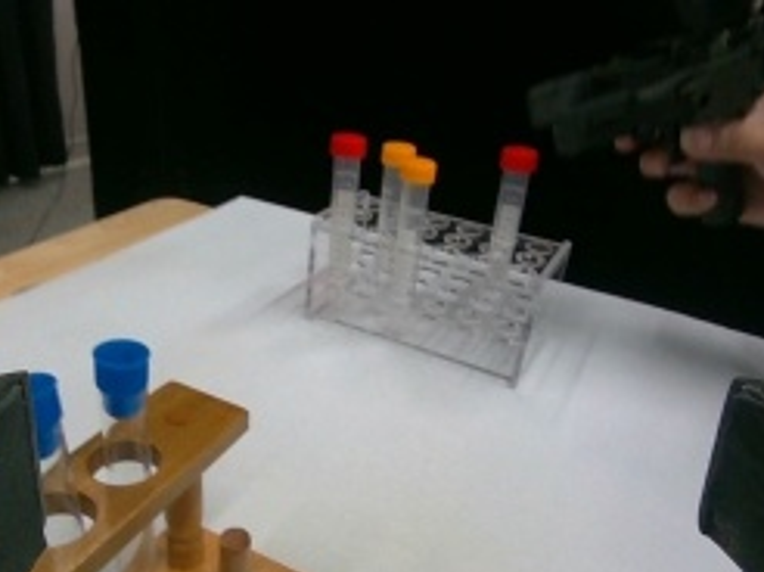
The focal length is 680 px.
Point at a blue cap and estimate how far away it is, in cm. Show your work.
Location: (122, 355)
Endpoints: (121, 340), (121, 418)
Apparent size = 418 - 340 = 78 px
Real size ≈ 2.3 cm
Depth = focal length * real size / apparent size = 680 * 2.3 / 78 = 20.1 cm
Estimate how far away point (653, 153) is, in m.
0.406
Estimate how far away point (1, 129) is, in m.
2.318
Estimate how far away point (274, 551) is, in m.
0.297
